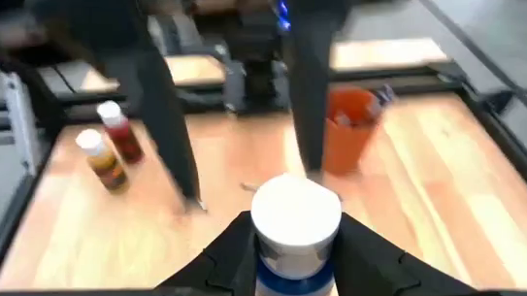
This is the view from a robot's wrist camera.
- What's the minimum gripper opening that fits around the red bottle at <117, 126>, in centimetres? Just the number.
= 3.2
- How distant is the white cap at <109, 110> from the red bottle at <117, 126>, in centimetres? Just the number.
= 2.4
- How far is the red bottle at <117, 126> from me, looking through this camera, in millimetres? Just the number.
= 432
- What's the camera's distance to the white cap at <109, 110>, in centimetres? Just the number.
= 42.2
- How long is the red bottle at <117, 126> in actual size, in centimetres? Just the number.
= 10.1
